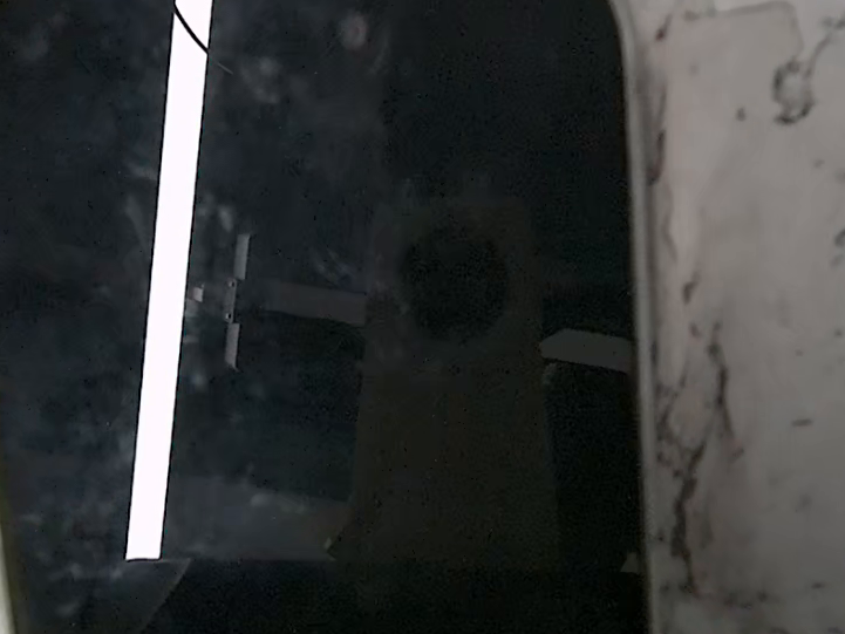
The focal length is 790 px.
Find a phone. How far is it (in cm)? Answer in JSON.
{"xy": [299, 229], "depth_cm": 8.9}
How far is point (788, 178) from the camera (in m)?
0.090
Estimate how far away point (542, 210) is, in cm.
8.8
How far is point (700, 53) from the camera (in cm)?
8.9
